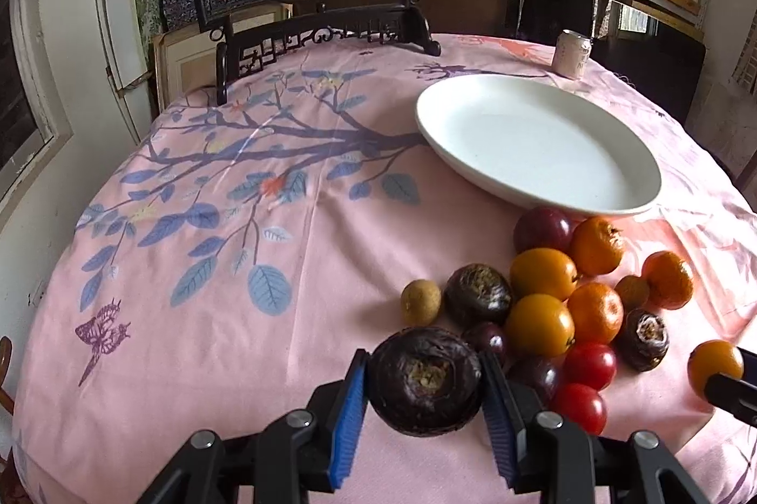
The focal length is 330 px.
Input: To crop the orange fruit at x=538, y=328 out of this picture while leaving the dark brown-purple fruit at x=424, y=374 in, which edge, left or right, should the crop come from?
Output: right
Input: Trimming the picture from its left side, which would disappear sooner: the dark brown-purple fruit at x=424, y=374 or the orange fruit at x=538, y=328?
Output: the dark brown-purple fruit
